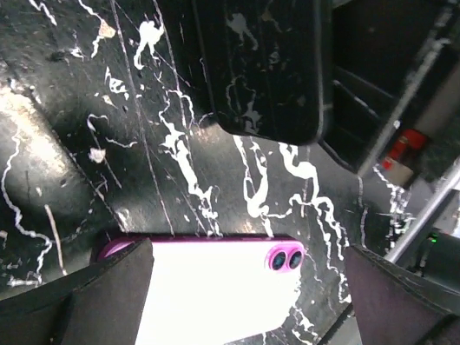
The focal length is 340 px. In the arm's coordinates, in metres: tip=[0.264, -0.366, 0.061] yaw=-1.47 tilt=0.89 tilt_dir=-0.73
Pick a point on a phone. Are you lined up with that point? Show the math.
Phone: pixel (220, 291)
Going straight down, the gripper lands at: (189, 222)
Offset right in the picture: about 0.015 m
Offset up in the picture: about -0.047 m
Picture right, in the arm's axes = (cos(yaw), sin(yaw)) = (cos(-1.47), sin(-1.47)) = (0.101, -0.995)
Picture up, in the arm's axes = (-sin(yaw), cos(yaw)) = (0.995, 0.101)
Move = offset right * picture right + offset up * picture up = 0.015 * (0.101, -0.995) + (-0.047) * (0.995, 0.101) = (-0.045, -0.020) m
New position = tip + move = (0.264, -0.366) + (-0.045, -0.020) = (0.219, -0.386) m
Length of the move = sqrt((-0.045)^2 + (-0.020)^2) = 0.049 m
Lined up (within 0.02 m)? 0.049 >= 0.02, so no
